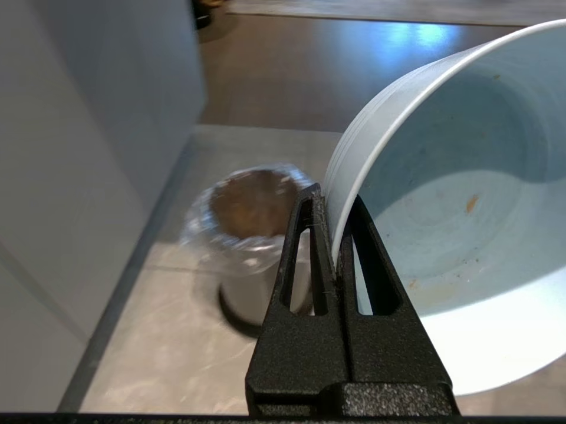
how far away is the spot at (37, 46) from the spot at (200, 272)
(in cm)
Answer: Approximately 57.0 centimetres.
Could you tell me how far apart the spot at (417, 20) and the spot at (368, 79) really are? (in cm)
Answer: My estimate is 66.7 centimetres.
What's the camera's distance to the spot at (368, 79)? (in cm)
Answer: Somewhere near 152.7 centimetres.
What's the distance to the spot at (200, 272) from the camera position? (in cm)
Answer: 94.2 centimetres, roughly.
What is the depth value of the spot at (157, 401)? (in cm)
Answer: Around 73.7 centimetres.
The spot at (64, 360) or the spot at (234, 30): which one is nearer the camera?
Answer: That's the spot at (64, 360).
